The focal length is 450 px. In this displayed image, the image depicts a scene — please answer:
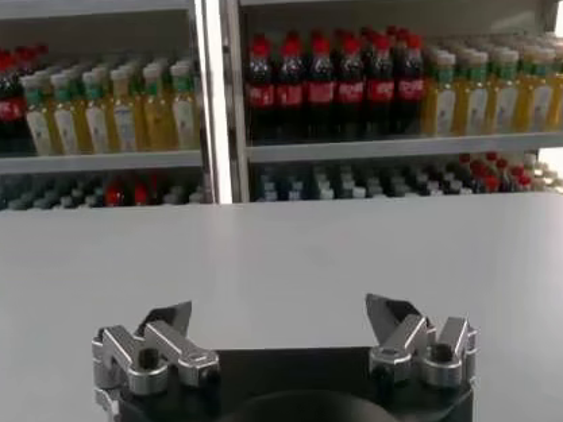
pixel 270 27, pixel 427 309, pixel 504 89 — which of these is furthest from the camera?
pixel 270 27

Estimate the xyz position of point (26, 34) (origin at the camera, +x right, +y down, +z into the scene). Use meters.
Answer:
(-0.769, -0.532, 1.319)

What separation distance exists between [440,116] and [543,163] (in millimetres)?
457

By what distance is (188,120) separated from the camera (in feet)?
3.512

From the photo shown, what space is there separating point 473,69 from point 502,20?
1.424 ft

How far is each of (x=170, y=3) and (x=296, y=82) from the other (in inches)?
12.92

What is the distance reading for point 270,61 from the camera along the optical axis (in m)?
1.046

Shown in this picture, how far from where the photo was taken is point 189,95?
3.487ft

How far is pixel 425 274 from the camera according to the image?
412 mm

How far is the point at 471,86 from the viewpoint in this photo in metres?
1.050

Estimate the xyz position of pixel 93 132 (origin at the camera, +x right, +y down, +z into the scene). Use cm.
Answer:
(-46.0, -19.1, 108.1)

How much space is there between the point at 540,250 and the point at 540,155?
1.160m

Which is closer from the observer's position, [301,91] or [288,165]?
[301,91]

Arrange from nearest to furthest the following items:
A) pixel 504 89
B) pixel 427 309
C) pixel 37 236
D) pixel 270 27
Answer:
1. pixel 427 309
2. pixel 37 236
3. pixel 504 89
4. pixel 270 27

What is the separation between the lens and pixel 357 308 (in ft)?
1.213

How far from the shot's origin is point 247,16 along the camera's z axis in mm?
1290

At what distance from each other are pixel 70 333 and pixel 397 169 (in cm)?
113.3

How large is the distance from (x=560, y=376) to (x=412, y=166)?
109.4cm

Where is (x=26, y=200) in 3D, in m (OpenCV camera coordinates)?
(-0.726, -0.031, 1.246)

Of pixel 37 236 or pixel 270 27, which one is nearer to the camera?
pixel 37 236

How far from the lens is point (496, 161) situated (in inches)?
49.35

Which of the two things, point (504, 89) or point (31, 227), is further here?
point (504, 89)

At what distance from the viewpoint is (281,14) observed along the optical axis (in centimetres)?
129.2
